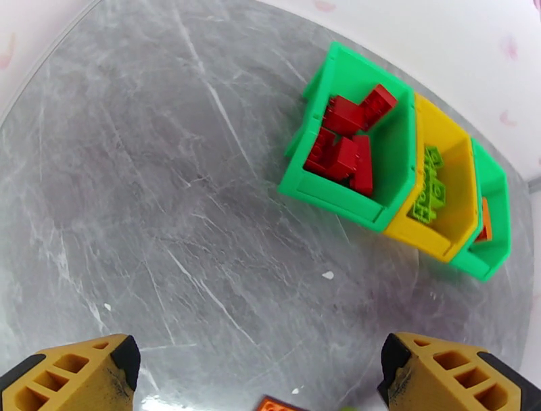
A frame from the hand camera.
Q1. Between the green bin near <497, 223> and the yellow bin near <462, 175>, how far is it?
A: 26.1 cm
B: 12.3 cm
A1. B

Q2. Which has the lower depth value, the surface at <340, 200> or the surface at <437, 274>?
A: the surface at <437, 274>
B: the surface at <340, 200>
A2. B

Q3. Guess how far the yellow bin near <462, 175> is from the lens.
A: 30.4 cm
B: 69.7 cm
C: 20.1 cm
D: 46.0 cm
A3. A

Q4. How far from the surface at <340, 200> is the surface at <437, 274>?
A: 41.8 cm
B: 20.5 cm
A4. B

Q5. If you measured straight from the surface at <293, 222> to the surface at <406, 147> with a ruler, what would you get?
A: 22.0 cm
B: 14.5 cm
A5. B

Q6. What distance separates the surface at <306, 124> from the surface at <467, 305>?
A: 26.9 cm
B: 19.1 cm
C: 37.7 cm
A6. C

